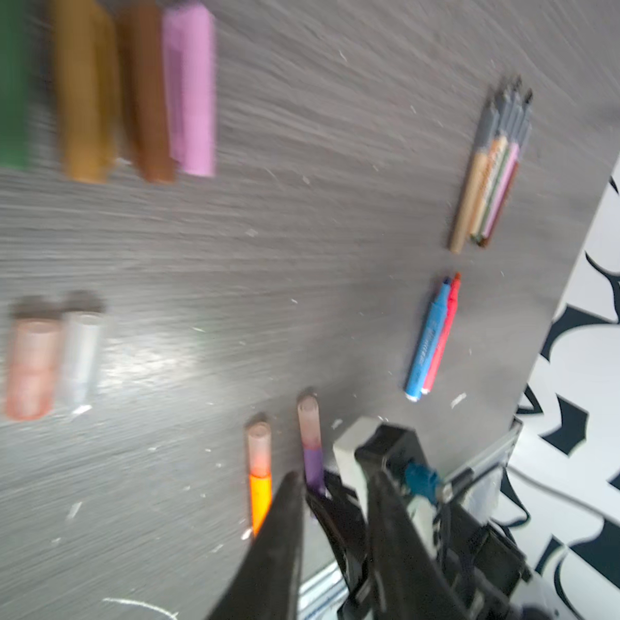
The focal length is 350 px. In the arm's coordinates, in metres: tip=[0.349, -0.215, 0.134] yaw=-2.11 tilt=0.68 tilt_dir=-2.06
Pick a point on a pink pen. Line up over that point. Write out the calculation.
Pink pen: pixel (444, 336)
Spot straight below the gripper: (180, 318)
Offset right in the image ≈ 0.237 m
Offset up in the image ≈ -0.094 m
Image right, in the arm's axes = (cos(yaw), sin(yaw)) = (cos(-2.11), sin(-2.11)) = (-0.513, -0.858)
Image up, in the arm's axes = (-sin(yaw), cos(yaw)) = (0.858, -0.513)
Move = offset right × image right + offset up × image up = 0.237 × (-0.513, -0.858) + (-0.094) × (0.858, -0.513) = (-0.202, -0.155) m
Goal = tip + move = (0.349, -0.215) + (-0.202, -0.155) = (0.147, -0.370) m
Length of the move = √((-0.202)² + (-0.155)²) = 0.255 m
Lined up before moving (within 0.02 m)? 0.255 ≥ 0.02, so no
